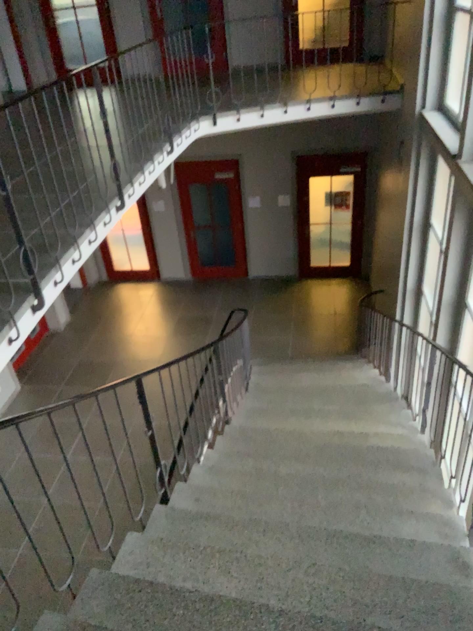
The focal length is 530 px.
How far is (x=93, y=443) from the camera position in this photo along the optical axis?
219 centimetres

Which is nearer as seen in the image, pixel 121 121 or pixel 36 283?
pixel 36 283

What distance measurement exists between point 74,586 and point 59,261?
5.85ft

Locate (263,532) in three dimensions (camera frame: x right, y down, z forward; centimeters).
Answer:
(14, 112, 264)

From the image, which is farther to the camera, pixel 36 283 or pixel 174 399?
pixel 174 399

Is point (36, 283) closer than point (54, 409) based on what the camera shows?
No

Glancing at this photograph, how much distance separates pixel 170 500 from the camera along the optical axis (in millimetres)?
2906

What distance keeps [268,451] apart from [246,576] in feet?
5.32

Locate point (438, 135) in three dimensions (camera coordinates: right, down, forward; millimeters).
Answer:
(1777, -1513, 4621)

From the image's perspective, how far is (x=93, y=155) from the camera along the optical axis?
3.62m

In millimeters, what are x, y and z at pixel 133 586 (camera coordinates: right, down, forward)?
(-412, 1119, 2127)

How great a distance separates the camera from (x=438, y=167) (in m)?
4.52

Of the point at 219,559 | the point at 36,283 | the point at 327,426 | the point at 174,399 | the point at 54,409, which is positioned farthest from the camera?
the point at 327,426

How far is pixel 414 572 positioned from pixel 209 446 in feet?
6.20

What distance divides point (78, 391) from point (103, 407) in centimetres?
18

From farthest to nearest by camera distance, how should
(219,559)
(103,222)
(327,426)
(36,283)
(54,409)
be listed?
1. (327,426)
2. (103,222)
3. (36,283)
4. (219,559)
5. (54,409)

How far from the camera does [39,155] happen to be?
2.89 meters

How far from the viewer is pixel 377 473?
11.4 ft

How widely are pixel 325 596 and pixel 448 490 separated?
4.59ft

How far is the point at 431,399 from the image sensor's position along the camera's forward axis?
12.7 feet

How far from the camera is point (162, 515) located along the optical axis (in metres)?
2.73

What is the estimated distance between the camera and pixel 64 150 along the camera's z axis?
10.3 ft

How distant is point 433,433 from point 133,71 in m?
3.56
